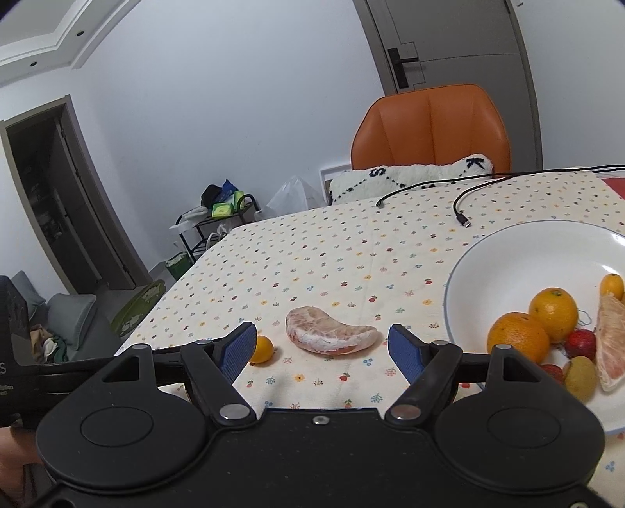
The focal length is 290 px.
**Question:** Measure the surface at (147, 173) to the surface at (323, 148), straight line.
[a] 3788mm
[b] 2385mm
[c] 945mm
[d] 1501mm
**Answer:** [d] 1501mm

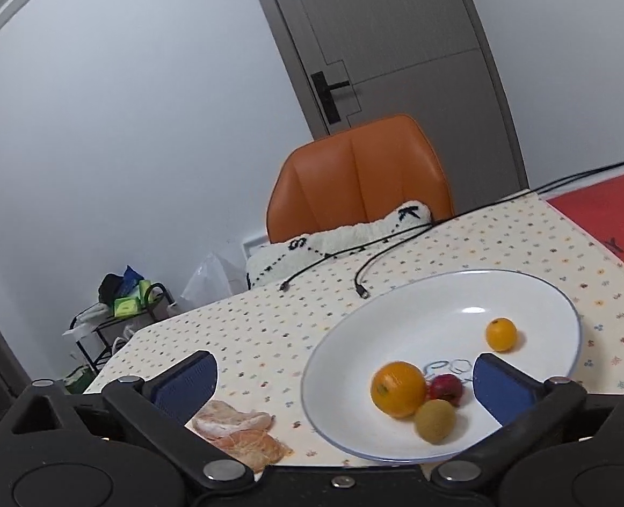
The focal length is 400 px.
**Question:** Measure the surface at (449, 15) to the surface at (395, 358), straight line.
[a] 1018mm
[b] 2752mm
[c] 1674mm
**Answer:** [c] 1674mm

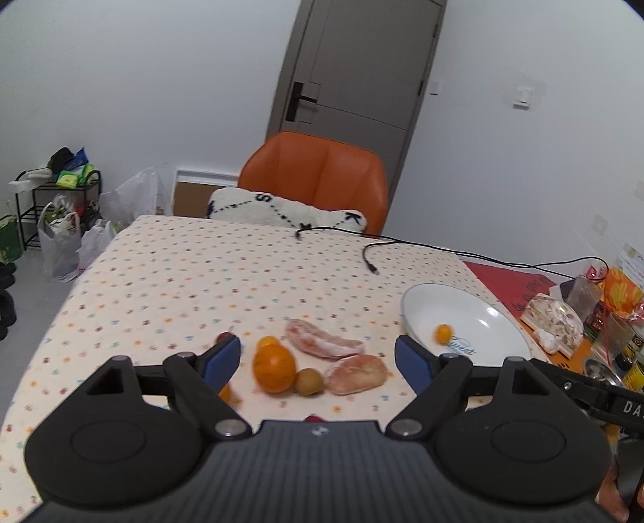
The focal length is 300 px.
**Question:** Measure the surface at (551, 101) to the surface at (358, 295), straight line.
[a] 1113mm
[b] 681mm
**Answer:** [a] 1113mm

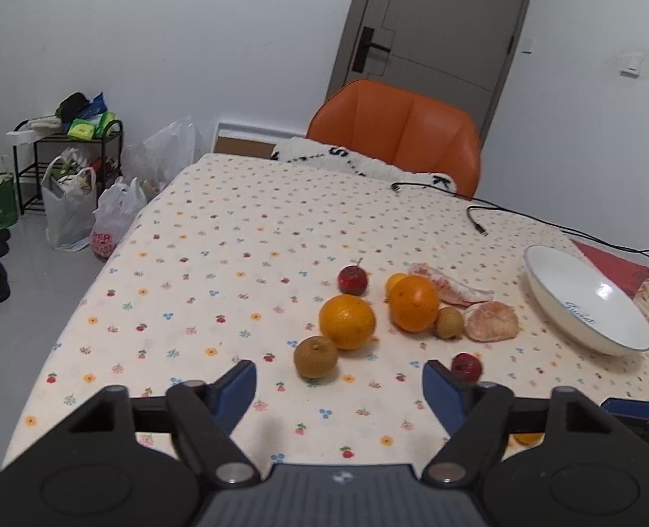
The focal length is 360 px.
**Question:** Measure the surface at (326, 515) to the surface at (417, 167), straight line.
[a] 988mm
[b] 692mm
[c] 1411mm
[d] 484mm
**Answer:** [a] 988mm

